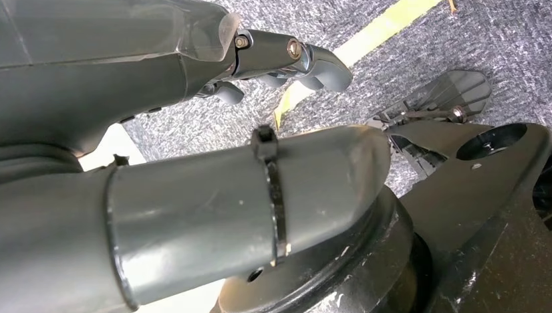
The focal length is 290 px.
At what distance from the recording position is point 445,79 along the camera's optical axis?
523 millimetres

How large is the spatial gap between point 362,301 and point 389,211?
0.04 meters

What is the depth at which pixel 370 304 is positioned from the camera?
108 mm

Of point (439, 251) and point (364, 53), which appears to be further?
point (364, 53)

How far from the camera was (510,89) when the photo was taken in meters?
0.49

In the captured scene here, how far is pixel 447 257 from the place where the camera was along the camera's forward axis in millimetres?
134

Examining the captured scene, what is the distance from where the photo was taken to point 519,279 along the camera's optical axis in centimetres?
13.4

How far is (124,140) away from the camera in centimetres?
112.1

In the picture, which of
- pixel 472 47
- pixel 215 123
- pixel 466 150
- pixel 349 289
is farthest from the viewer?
pixel 215 123

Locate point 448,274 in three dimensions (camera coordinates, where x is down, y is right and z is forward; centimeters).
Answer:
(5.2, 7.6, 12.7)

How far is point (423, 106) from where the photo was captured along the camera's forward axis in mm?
551

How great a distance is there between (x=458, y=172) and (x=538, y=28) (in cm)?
42.1

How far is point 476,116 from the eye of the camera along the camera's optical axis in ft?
1.71

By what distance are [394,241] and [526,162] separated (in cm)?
11.6

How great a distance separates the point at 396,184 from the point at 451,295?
575 mm

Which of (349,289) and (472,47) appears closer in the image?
(349,289)

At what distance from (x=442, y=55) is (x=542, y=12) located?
0.14 meters

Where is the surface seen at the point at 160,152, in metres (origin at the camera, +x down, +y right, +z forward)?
(-0.013, -0.421, 1.045)

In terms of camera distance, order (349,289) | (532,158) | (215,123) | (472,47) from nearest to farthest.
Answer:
(349,289)
(532,158)
(472,47)
(215,123)

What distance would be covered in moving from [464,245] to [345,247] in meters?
0.06

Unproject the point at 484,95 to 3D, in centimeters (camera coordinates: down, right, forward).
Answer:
(-10.6, 36.1, 50.1)

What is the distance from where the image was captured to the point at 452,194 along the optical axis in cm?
18.3

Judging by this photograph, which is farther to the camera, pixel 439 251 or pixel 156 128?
pixel 156 128
